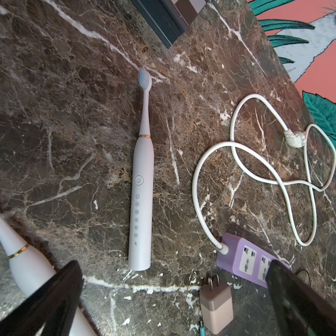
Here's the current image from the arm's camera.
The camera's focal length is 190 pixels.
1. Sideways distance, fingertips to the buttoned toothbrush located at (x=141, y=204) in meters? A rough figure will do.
0.03 left
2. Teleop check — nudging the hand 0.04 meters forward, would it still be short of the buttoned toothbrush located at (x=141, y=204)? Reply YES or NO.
YES
